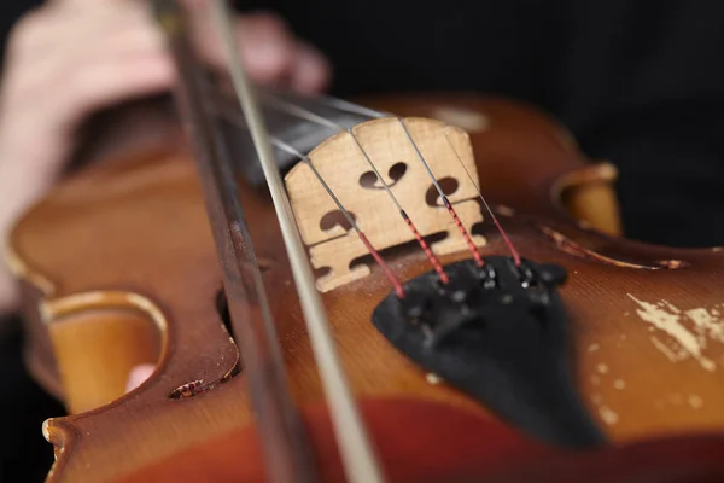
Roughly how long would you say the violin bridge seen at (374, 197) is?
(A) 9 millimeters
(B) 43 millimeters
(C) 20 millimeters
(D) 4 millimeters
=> (B) 43 millimeters
